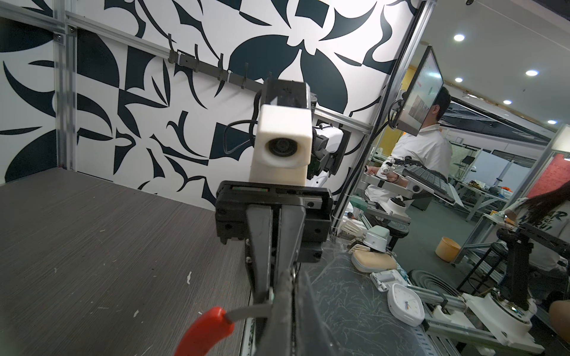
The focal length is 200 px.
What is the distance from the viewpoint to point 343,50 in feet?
2.17

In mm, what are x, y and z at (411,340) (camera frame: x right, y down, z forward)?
(313, 418, 523)

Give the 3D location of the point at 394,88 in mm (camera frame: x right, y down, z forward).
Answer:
(343, -258, 672)

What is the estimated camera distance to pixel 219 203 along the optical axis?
151 mm

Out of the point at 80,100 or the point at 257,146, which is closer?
the point at 257,146

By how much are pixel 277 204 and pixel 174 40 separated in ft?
2.37

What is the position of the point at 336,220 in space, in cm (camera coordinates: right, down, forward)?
(18.3, 19.4, 82.6)

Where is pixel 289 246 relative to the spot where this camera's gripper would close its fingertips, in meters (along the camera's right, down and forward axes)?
(-0.001, -0.002, 0.042)

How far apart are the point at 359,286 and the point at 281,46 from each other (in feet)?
2.51

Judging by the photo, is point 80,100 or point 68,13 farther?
point 80,100

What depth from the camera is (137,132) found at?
709mm

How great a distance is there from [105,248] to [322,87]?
74.0cm

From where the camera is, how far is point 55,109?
64.7 cm

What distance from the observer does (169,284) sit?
449 millimetres

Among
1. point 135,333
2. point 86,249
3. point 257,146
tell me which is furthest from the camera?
point 86,249

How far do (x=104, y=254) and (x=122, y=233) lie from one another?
7.3cm

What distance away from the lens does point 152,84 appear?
66.5 centimetres

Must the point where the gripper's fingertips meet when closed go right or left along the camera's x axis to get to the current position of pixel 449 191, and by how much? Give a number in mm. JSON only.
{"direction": "right", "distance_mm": 473}

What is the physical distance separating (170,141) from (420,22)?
0.92 metres

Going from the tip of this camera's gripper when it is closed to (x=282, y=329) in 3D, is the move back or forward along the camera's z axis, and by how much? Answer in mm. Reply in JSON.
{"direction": "back", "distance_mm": 31}

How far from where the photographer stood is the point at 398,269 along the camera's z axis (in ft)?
2.41

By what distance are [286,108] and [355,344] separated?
564 millimetres

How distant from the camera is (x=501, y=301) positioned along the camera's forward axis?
64.0 centimetres

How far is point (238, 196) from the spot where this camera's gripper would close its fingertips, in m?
0.08

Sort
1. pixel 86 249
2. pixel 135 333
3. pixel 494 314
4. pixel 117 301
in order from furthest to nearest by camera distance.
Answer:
pixel 494 314 → pixel 86 249 → pixel 117 301 → pixel 135 333

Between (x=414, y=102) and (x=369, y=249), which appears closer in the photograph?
(x=414, y=102)

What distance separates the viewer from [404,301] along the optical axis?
1.936 ft
